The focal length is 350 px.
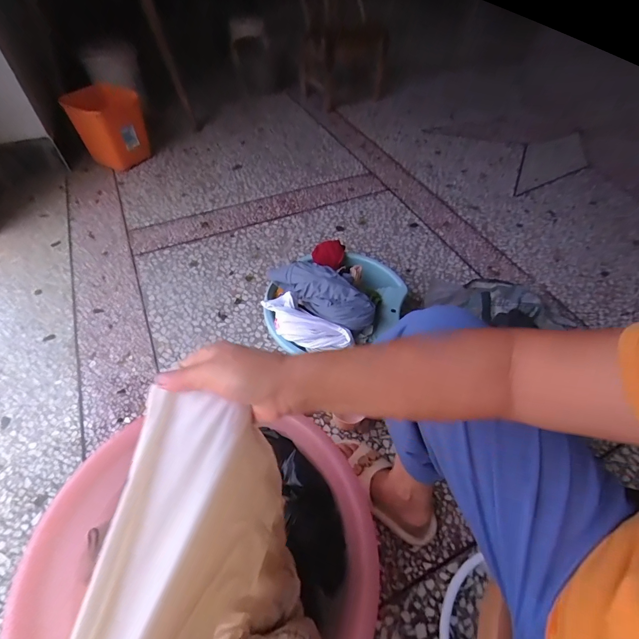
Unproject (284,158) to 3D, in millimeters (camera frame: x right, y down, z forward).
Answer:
(-149, -693, 1515)

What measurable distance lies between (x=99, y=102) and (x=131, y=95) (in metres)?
0.121

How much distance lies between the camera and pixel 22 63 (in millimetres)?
1508

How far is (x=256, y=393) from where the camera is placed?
0.952ft

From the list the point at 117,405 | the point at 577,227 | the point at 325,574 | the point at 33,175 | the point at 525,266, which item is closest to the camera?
the point at 325,574

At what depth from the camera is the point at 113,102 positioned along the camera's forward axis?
1.318 meters

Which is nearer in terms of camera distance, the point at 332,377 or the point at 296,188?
the point at 332,377

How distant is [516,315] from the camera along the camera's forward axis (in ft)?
2.845

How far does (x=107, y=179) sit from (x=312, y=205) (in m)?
0.855

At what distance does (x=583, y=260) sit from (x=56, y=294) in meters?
1.651

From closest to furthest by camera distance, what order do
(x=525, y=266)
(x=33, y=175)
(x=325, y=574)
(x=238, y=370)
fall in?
(x=238, y=370)
(x=325, y=574)
(x=525, y=266)
(x=33, y=175)

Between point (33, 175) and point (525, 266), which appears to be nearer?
point (525, 266)

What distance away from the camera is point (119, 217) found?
1269mm

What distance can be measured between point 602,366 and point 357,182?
125.3cm

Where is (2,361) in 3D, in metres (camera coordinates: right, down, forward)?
(-0.799, 0.105, 0.886)

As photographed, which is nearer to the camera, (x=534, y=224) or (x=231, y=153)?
(x=534, y=224)

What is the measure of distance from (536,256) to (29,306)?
5.105 ft

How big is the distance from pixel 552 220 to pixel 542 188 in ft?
0.577

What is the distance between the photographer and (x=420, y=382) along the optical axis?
29.6 cm

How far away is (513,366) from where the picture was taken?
28.5 centimetres

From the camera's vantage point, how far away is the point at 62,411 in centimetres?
80.7

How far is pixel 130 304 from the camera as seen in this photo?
1018mm

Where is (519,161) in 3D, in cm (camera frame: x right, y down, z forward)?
(79.7, -63.0, 140.3)
